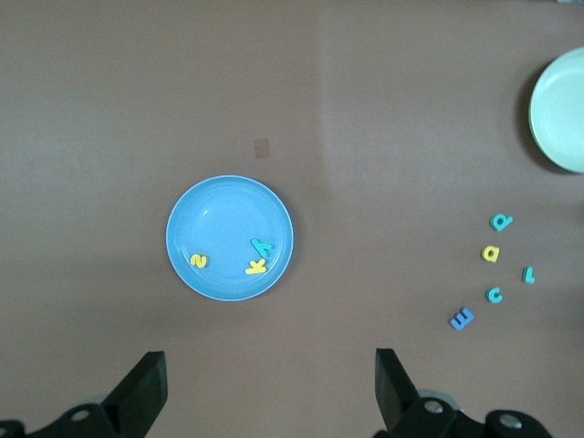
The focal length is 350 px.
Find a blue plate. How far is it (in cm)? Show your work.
Position in the image: (230, 232)
Edges: (166, 238), (293, 238)
Size in pixels = 293 - 166 = 127 px
True size ~ 19.9 cm
Distance = focal length * true size / size in pixels = 350 * 19.9 / 127 = 54.8 cm
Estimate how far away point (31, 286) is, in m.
0.570
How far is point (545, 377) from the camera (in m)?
0.617
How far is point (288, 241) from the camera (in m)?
0.564
